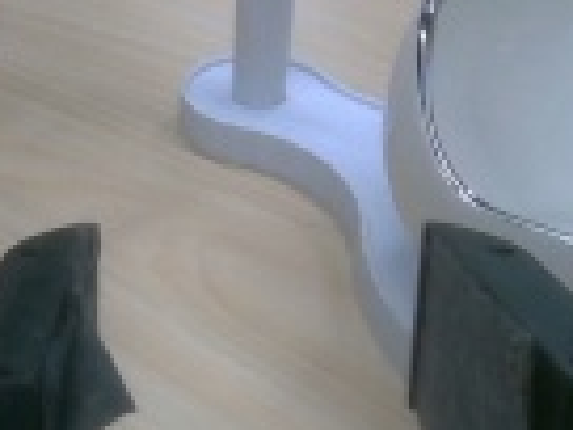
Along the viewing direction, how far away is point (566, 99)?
10.5 in
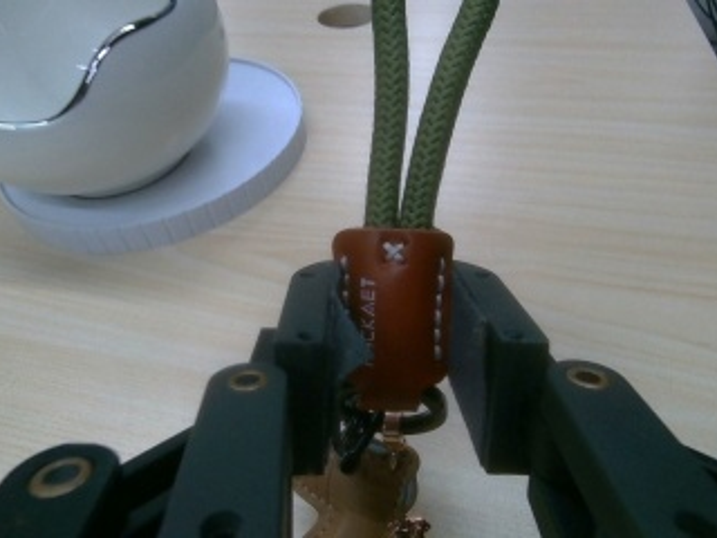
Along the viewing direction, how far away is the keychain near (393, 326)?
3.5 in
